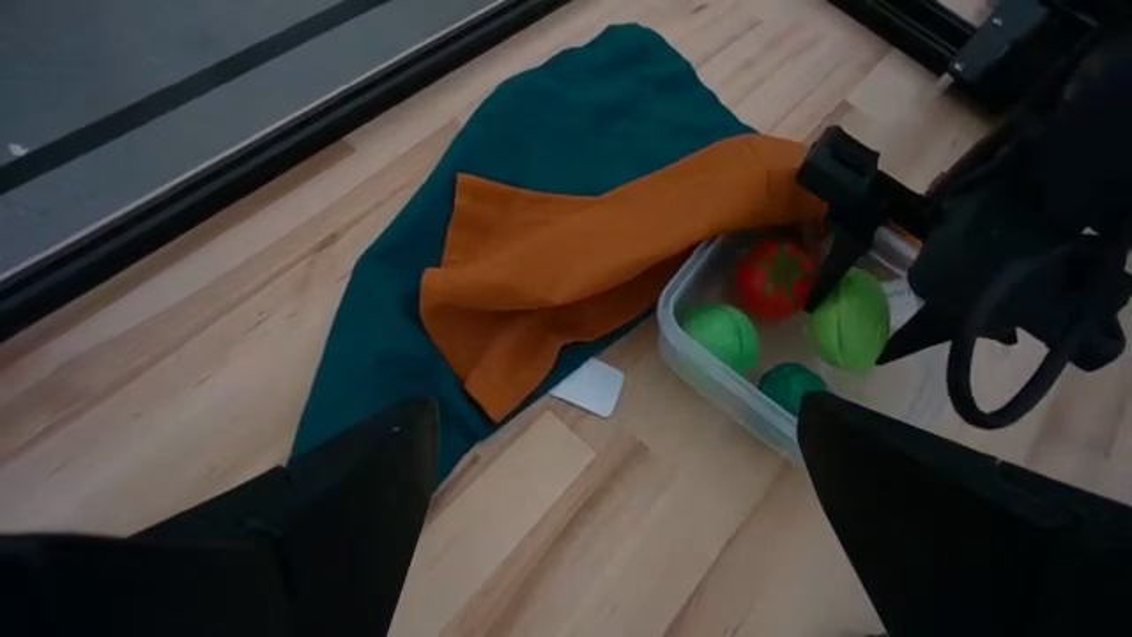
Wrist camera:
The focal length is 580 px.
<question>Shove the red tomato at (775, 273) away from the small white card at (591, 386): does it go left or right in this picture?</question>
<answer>right</answer>
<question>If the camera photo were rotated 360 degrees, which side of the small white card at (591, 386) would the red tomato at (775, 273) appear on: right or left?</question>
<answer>right</answer>
